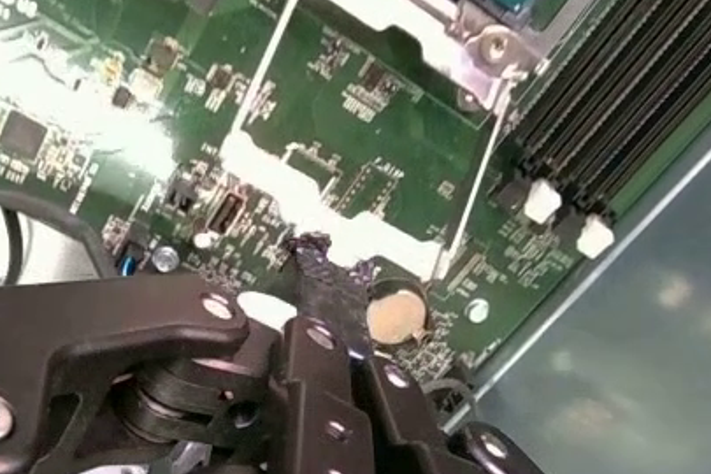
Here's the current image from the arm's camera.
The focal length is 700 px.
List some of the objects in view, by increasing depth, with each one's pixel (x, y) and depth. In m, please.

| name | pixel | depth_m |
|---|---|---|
| black cable | [13, 227] | 0.210 |
| black cable | [460, 388] | 0.225 |

